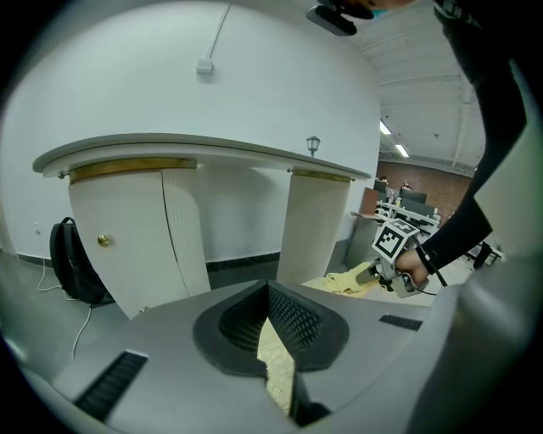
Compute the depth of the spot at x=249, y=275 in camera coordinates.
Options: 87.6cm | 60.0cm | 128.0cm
87.6cm

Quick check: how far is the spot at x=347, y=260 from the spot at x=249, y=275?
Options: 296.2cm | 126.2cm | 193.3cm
126.2cm

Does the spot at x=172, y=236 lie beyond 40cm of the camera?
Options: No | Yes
No

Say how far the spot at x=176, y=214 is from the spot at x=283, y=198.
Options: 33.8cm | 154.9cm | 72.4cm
72.4cm

